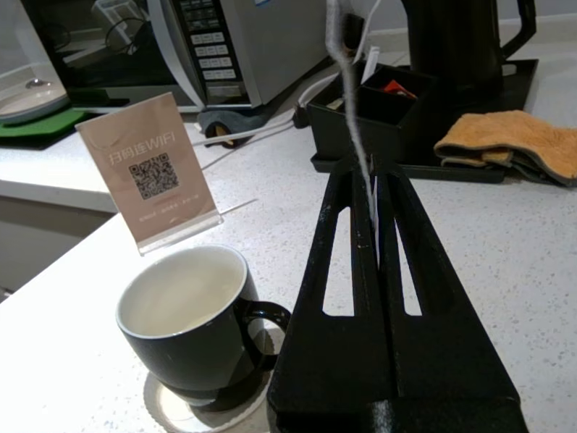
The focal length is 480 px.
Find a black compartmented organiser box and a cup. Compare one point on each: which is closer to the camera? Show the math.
Black compartmented organiser box: pixel (404, 124), depth ≈ 54.0 cm
Cup: pixel (189, 308), depth ≈ 33.6 cm
Compare the depths: 33.6 < 54.0
Closer: cup
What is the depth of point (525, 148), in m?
0.490
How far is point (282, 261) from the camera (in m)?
0.483
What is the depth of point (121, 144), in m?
0.500
